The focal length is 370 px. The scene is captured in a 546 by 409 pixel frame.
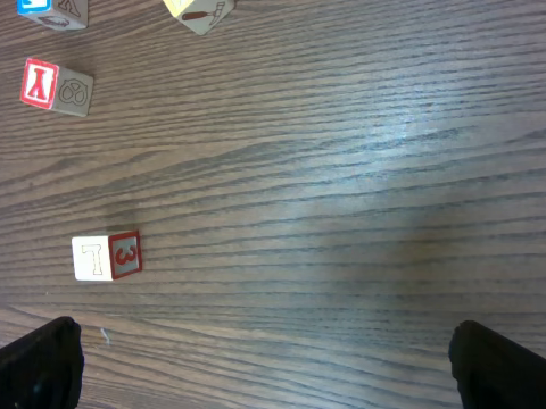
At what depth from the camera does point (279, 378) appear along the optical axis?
23.5 cm

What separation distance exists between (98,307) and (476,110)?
0.934ft

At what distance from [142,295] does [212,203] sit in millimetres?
89

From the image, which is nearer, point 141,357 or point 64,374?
point 64,374

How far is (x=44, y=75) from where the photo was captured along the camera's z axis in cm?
24.4

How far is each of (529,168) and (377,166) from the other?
74 millimetres

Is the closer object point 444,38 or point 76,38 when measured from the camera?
point 444,38

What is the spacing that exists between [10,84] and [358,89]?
0.277 meters

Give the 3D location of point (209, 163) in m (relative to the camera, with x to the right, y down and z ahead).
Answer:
(-0.041, -0.027, 0.241)

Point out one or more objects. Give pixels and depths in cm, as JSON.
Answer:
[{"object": "lone cube", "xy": [106, 257], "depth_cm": 23.6}]

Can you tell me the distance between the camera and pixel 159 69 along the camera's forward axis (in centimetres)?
24.9

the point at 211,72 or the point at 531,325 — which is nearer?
the point at 531,325

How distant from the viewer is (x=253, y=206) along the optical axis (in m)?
0.233

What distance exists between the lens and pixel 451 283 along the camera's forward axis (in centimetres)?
19.8

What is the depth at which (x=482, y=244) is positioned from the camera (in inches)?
7.54

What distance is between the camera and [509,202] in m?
0.186

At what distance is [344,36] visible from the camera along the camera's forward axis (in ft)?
0.682

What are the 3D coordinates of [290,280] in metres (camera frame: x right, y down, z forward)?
(0.011, 0.047, 0.228)
